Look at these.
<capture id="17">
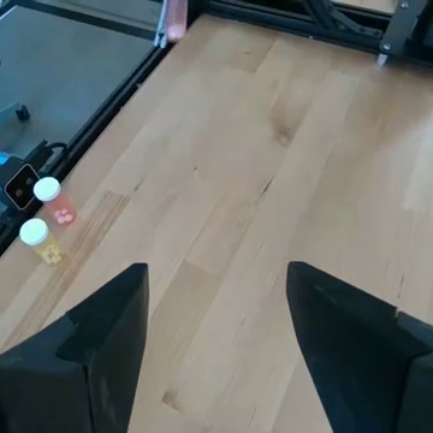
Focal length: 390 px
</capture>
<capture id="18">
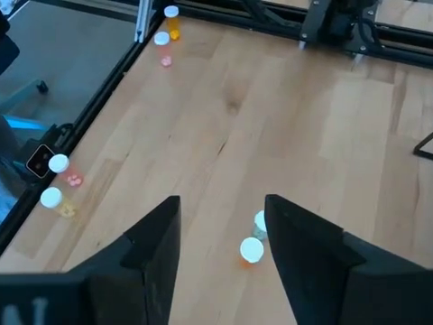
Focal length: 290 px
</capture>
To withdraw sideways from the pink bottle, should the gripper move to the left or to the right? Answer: right
